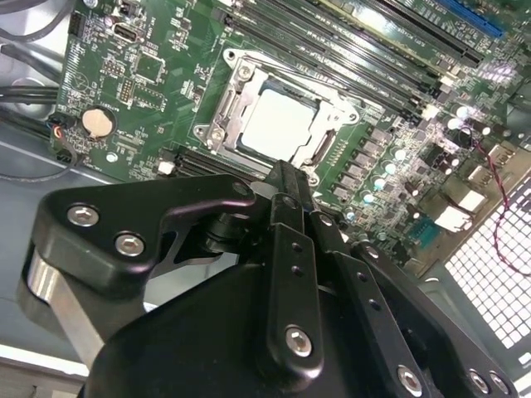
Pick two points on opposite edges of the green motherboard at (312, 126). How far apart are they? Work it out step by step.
Real size ~ 31.7 cm
Endpoints: (71, 126), (507, 126)
Size in pixels = 507 - 71 = 436 px
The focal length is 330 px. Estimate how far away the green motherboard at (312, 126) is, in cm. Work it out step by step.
Depth = focal length * real size / size in pixels = 330 * 31.7 / 436 = 24.0 cm
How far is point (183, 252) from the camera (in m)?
0.103
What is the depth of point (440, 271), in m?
0.260
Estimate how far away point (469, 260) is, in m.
0.240
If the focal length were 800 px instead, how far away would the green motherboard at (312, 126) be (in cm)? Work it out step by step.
Depth = focal length * real size / size in pixels = 800 * 31.7 / 436 = 58.2 cm
